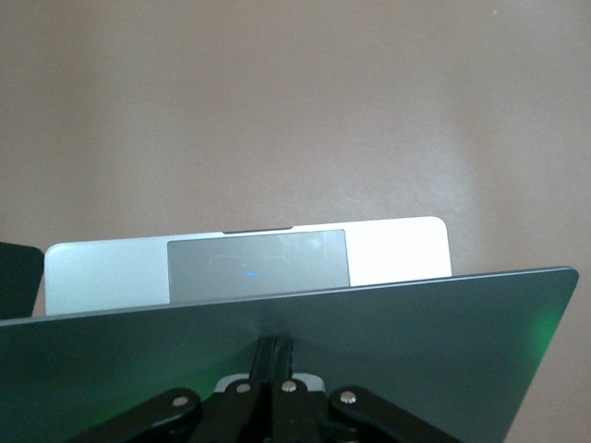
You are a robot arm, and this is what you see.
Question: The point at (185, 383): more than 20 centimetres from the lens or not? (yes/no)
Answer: no

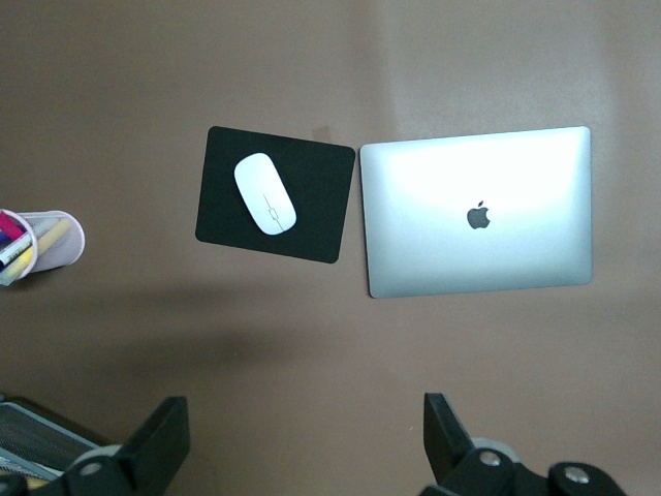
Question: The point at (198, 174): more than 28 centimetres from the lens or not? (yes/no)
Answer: yes

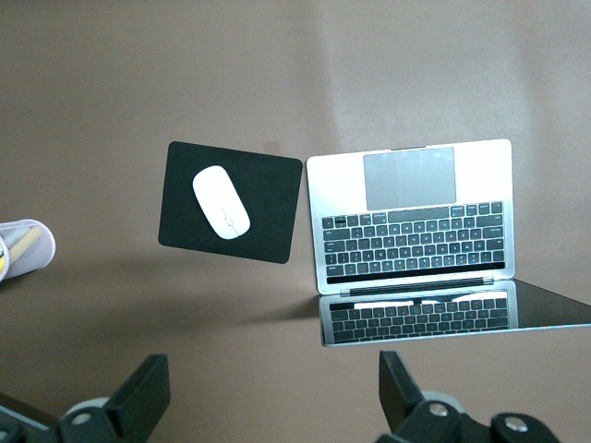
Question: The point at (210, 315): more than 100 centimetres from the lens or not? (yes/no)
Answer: no

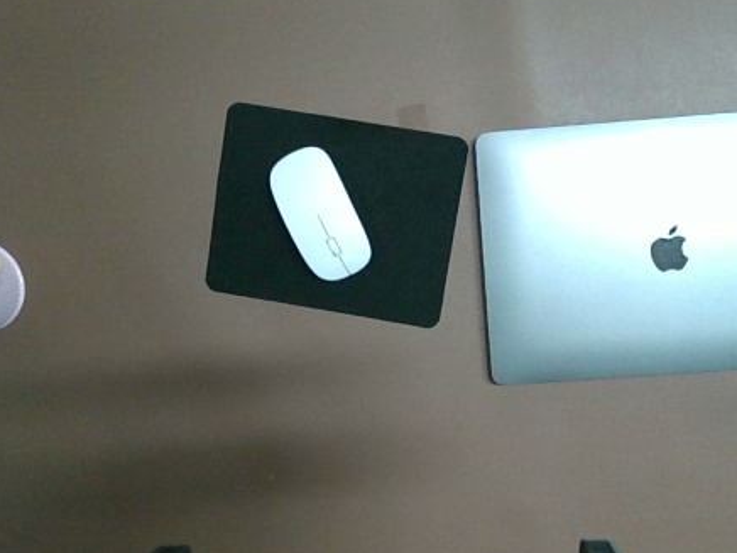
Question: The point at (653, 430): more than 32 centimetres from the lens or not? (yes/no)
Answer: yes

